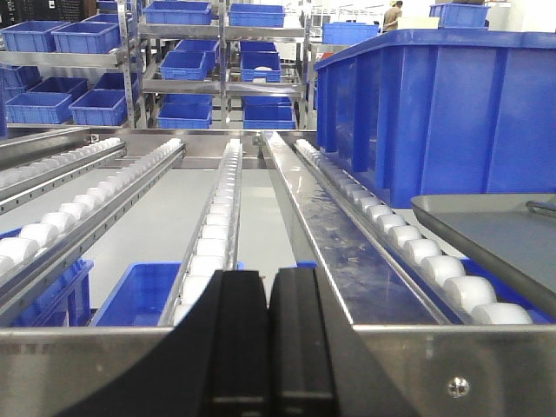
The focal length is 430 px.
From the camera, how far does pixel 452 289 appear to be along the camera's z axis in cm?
27.5

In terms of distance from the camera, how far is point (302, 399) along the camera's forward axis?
0.067 metres

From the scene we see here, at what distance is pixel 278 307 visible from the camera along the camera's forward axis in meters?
0.094

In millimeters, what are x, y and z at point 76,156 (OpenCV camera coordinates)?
(-362, -61, 804)

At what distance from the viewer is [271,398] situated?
69 mm

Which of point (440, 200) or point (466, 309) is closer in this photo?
point (466, 309)

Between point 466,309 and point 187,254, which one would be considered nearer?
point 466,309

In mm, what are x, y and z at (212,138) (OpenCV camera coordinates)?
(-149, -134, 1117)

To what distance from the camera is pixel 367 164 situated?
1.790 feet

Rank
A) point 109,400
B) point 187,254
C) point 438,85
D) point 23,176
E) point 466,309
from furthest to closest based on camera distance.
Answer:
1. point 23,176
2. point 438,85
3. point 187,254
4. point 466,309
5. point 109,400

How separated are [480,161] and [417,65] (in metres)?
0.117

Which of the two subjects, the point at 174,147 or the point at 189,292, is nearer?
the point at 189,292

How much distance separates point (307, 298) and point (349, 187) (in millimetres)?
467

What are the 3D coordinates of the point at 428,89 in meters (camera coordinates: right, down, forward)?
(0.151, -0.094, 0.406)

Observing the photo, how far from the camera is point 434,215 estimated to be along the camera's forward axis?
40.9 cm

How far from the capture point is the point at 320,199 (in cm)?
37.9

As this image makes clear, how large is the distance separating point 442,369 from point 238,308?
0.102 m

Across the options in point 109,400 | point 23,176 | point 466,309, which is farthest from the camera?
point 23,176

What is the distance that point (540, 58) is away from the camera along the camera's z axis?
40.0 centimetres

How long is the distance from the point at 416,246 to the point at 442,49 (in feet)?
0.611

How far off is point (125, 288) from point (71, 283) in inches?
7.62

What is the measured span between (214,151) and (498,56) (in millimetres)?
801

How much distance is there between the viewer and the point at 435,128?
0.417 metres
